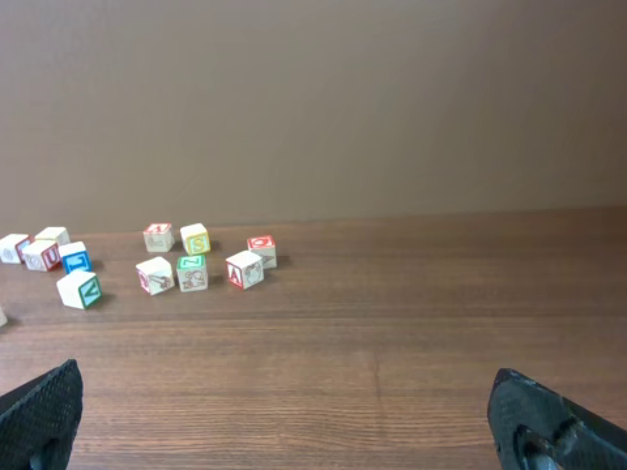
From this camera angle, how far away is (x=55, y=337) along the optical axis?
40.2 centimetres

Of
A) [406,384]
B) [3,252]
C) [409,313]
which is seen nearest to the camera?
[406,384]

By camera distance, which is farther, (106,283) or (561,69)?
(561,69)

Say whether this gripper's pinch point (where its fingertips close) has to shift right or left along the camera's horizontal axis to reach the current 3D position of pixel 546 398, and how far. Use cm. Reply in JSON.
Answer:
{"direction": "right", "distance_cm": 4.9}

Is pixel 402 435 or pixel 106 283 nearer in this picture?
pixel 402 435

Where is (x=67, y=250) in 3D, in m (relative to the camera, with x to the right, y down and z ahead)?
(-0.306, 0.019, 0.505)

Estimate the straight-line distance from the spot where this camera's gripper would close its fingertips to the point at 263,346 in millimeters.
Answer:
300

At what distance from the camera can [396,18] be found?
0.519m

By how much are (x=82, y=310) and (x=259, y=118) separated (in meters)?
0.320

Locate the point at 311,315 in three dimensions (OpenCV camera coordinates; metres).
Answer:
(-0.003, 0.080, 0.426)

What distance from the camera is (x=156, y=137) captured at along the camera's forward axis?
1.860ft

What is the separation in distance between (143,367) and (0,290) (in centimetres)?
26.2

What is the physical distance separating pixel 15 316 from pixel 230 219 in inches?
11.72

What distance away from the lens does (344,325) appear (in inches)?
16.13

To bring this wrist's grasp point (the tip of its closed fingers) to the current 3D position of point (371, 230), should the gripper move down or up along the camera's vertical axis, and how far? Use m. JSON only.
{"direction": "up", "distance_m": 0.041}

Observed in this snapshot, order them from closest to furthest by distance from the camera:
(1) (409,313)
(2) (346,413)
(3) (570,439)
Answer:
(3) (570,439)
(2) (346,413)
(1) (409,313)

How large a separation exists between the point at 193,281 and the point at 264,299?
8.4 centimetres

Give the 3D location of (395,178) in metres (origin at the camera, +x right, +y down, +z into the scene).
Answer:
(0.115, -0.081, 0.611)

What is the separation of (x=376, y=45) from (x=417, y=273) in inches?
11.25

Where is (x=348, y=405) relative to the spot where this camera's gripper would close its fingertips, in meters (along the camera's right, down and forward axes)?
(0.032, 0.095, 0.228)

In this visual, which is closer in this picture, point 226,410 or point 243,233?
point 226,410

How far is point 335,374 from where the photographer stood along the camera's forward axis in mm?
353

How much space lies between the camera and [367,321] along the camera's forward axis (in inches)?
16.35

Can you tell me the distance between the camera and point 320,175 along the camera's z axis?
0.604m

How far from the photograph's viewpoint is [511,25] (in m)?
0.531

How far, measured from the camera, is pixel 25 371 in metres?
0.360

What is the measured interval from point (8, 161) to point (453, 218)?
64.3cm
